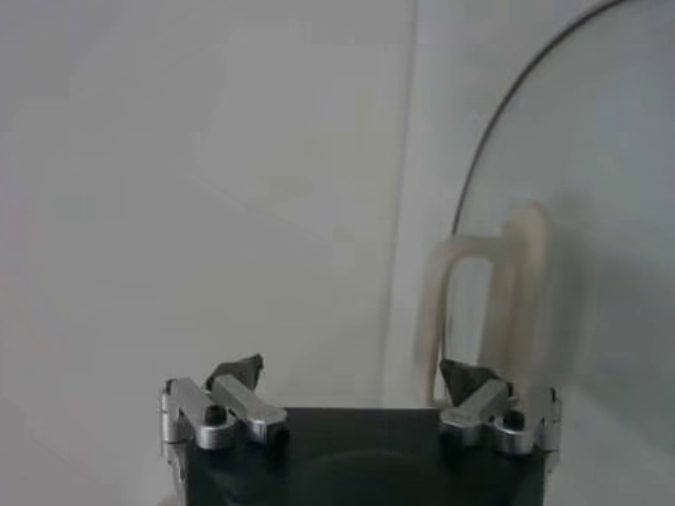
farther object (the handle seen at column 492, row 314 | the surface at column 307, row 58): The surface at column 307, row 58
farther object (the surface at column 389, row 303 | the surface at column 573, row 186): The surface at column 389, row 303
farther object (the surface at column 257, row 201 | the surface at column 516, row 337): The surface at column 257, row 201
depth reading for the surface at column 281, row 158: 49.2 cm
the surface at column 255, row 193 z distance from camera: 49.7 cm
